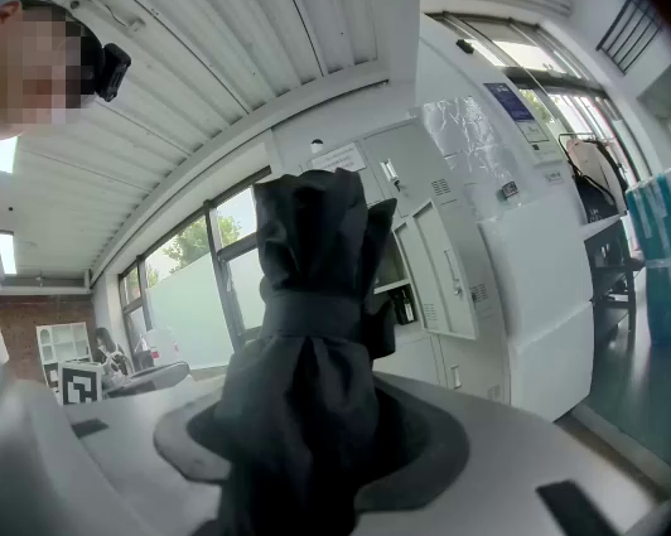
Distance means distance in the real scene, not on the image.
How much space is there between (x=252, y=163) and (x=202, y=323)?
1682mm

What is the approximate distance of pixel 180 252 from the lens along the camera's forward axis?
178.4 cm

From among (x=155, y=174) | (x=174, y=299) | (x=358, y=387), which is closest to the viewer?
(x=358, y=387)

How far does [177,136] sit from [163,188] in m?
0.596

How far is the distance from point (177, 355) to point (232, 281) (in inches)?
32.74

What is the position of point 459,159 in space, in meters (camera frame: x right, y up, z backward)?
(0.560, 0.477, -0.718)

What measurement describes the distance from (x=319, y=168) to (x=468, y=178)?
2.171 ft

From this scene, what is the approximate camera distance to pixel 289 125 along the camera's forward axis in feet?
4.531

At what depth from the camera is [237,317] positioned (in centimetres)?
157.6

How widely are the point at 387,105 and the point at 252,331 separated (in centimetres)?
221.4

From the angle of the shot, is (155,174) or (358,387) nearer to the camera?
(358,387)

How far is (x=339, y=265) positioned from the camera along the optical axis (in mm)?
90

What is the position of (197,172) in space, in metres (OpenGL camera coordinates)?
(-1.290, 0.932, -1.427)

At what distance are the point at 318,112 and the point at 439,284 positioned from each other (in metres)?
1.616

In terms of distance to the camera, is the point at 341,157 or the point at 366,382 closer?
the point at 366,382

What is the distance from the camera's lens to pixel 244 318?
61.71 inches

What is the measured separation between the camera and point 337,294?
3.52 inches

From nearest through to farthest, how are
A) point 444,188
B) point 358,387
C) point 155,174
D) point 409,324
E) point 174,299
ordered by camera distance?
point 358,387 → point 444,188 → point 409,324 → point 155,174 → point 174,299

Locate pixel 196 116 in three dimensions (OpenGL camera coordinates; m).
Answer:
(-1.128, 1.296, -1.100)

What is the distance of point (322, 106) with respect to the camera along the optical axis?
1.343m

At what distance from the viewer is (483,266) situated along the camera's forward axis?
679 millimetres

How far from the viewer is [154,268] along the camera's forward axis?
1.882 meters
